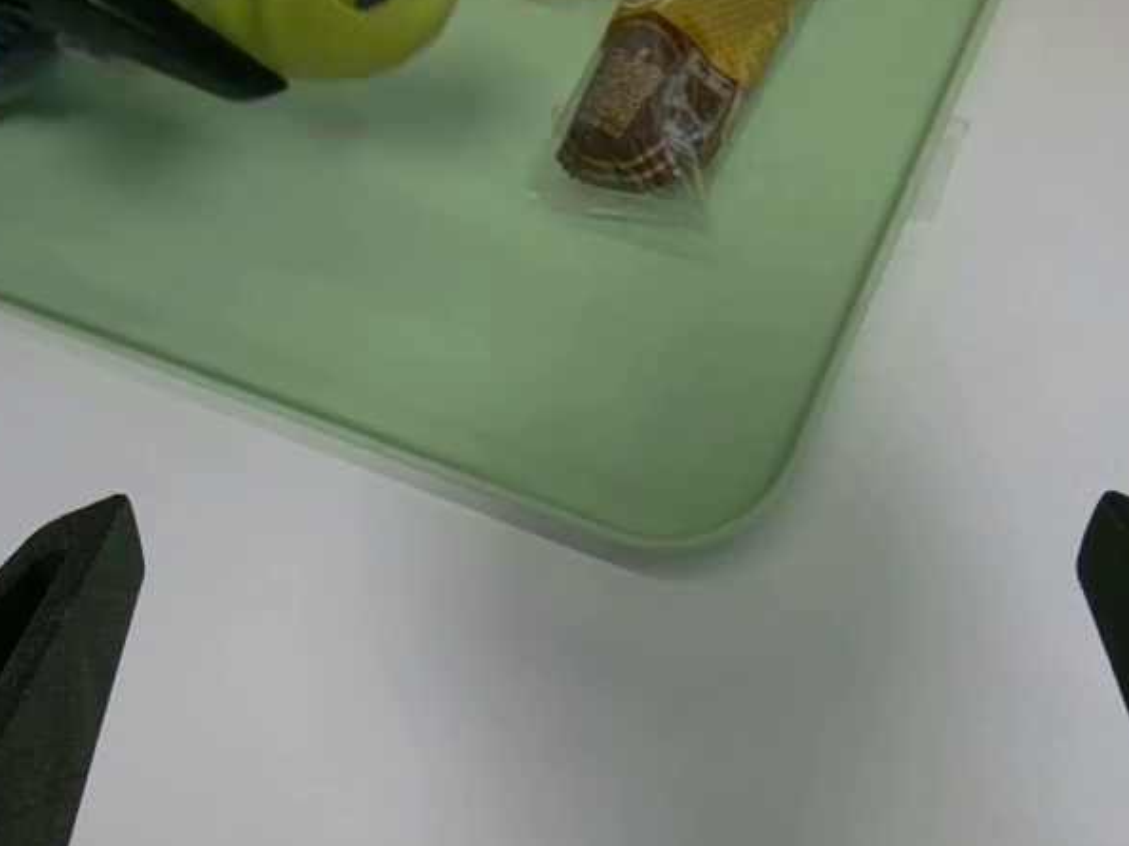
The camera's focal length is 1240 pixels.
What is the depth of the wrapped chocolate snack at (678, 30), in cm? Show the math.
Actual size ≈ 4.4 cm
Opposite edges: (621, 3), (767, 72)
Size in the image = √((767 − 621)² + (72 − 3)²) = 161 px
Distance = focal length × actual size / size in the image = 1240 × 4.4 / 161 = 33.9 cm
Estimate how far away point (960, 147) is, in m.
0.320
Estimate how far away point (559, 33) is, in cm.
36.2
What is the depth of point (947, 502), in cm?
29.9
